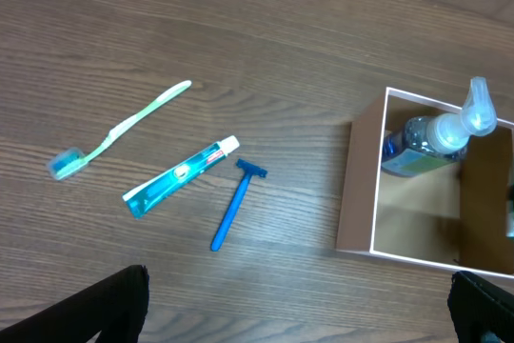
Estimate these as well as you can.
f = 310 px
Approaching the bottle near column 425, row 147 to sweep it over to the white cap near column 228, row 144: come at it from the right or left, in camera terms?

right

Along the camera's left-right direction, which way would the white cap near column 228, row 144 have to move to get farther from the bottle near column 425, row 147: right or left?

left

